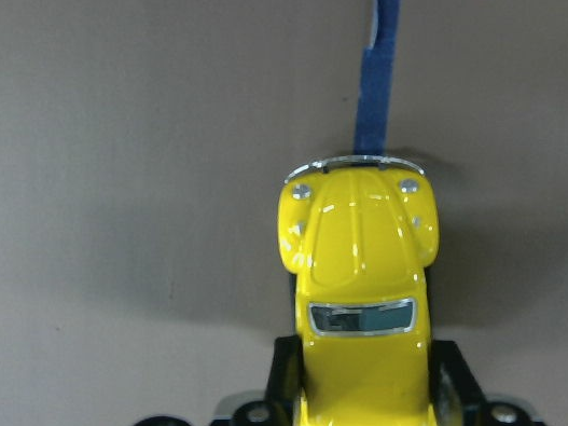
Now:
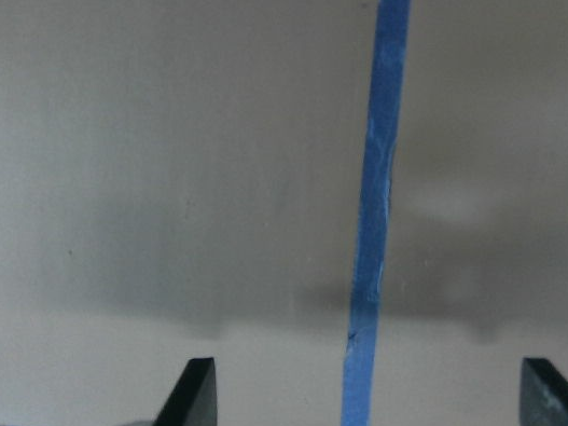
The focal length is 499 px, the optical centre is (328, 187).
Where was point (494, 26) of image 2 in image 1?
[476, 107]
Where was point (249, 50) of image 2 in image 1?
[229, 127]
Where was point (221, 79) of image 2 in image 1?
[200, 155]
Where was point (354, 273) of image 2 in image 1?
hidden
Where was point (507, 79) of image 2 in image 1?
[488, 159]
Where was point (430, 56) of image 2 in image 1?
[412, 136]
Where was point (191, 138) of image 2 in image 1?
[169, 213]
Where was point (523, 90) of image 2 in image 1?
[504, 170]
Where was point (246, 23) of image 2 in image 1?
[226, 100]
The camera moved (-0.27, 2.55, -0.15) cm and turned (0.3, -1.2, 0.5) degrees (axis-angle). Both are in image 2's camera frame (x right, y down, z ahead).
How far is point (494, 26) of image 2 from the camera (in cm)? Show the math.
Match in image 1: (476, 107)
Lens distortion: small
Corrected for the turn = (476, 107) rotated by (-0.3, 1.2, -0.5) degrees = (487, 108)
Disparity in y = 108 - 26 = 82 px
Pixels from centre = 108 - 187 = -79 px
Depth = (focal length * move down - pixels from centre * move ahead) / disparity = (499 * 2.55 - (-79) * (-0.15)) / 82 = (1272.45 - 11.85) / 82 = 1260.6 / 82 = 15.4 cm
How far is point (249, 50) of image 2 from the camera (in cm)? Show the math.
Match in image 1: (229, 127)
Lens distortion: small
Corrected for the turn = (229, 127) rotated by (-0.3, 1.2, -0.5) degrees = (239, 131)
Disparity in y = 131 - 50 = 81 px
Pixels from centre = 131 - 187 = -56 px
Depth = (focal length * move down - pixels from centre * move ahead) / disparity = (499 * 2.55 - (-56) * (-0.15)) / 81 = (1272.45 - 8.4) / 81 = 1264.05 / 81 = 15.6 cm
